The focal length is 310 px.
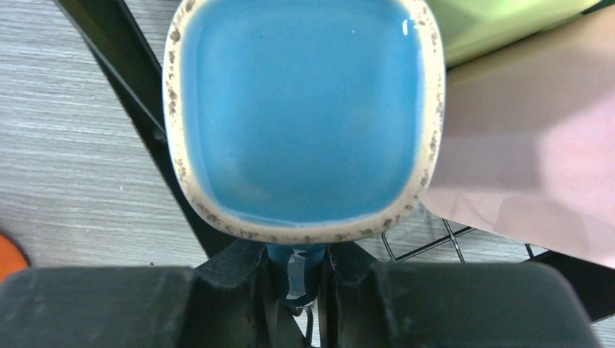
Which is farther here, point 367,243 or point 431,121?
point 367,243

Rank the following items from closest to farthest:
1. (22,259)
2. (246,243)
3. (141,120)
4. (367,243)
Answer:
(246,243), (141,120), (367,243), (22,259)

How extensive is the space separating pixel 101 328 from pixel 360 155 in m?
0.06

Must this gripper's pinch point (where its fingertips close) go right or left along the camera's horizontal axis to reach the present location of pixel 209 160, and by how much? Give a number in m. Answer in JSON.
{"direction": "left", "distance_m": 0.020}

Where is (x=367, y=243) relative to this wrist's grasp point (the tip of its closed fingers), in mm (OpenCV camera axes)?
(44, 24, 51)

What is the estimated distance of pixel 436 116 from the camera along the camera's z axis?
0.239ft

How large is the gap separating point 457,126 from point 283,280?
0.08 metres

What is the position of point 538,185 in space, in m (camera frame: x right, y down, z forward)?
(0.059, 0.002, 0.078)

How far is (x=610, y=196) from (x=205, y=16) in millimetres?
95

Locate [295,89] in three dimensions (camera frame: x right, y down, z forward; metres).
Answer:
(-0.002, -0.021, 0.073)

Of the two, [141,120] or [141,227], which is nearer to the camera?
[141,120]

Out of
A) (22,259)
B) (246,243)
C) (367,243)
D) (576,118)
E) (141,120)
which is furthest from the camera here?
(22,259)

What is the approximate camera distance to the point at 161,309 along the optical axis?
31mm

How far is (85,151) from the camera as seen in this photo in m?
0.21

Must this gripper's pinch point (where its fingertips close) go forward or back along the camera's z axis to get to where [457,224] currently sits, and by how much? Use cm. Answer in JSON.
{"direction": "forward", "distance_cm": 4.5}

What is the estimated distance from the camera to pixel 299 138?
0.07m

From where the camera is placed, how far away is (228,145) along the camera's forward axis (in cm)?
7.6

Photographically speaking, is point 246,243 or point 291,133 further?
point 246,243

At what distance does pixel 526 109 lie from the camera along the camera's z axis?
0.264 ft

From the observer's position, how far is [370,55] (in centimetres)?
7.2

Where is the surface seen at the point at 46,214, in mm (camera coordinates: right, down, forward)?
(-184, 27, 222)

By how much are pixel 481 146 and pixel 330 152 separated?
0.05 m

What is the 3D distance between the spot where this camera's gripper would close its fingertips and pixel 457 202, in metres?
0.07

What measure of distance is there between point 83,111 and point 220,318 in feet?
0.71

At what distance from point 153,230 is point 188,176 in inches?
6.53

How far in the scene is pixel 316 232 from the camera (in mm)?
76

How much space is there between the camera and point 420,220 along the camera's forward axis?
0.20 m
